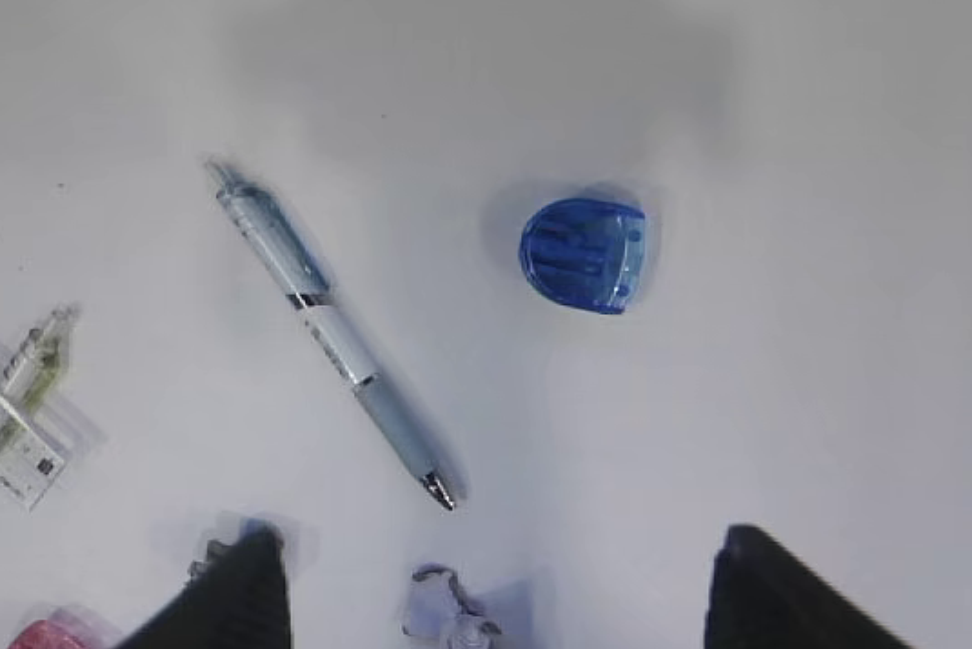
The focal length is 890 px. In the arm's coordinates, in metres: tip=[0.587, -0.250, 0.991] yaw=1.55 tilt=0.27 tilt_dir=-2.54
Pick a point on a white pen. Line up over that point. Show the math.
White pen: at (249, 202)
Where the gripper would land: (570, 326)
Offset right in the picture ≈ -0.113 m
Offset up in the picture ≈ 0.042 m
Picture right, in the arm's axes = (cos(yaw), sin(yaw)) = (cos(1.55), sin(1.55)) = (0.021, 1.000)
Picture up, in the arm's axes = (-sin(yaw), cos(yaw)) = (-1.000, 0.021)
Move = offset right × picture right + offset up × picture up = -0.113 × (0.021, 1.000) + 0.042 × (-1.000, 0.021) = (-0.044, -0.112) m
Goal = tip + move = (0.587, -0.250) + (-0.044, -0.112) = (0.543, -0.362) m
Distance to move = √((-0.044)² + (-0.112)²) = 0.120 m
Lined up before moving (within 0.02 m)? 0.120 ≥ 0.02, so no
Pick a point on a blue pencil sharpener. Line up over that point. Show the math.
Blue pencil sharpener: at (584, 246)
Where the gripper would land: (570, 326)
Offset right in the picture ≈ 0.004 m
Offset up in the picture ≈ 0.028 m
Picture right, in the arm's axes = (cos(yaw), sin(yaw)) = (cos(1.55), sin(1.55)) = (0.021, 1.000)
Picture up, in the arm's axes = (-sin(yaw), cos(yaw)) = (-1.000, 0.021)
Move = offset right × picture right + offset up × picture up = 0.004 × (0.021, 1.000) + 0.028 × (-1.000, 0.021) = (-0.028, 0.005) m
Goal = tip + move = (0.587, -0.250) + (-0.028, 0.005) = (0.559, -0.245) m
Distance to move = √((-0.028)² + 0.005²) = 0.028 m
Lined up before moving (within 0.02 m)? 0.028 ≥ 0.02, so no
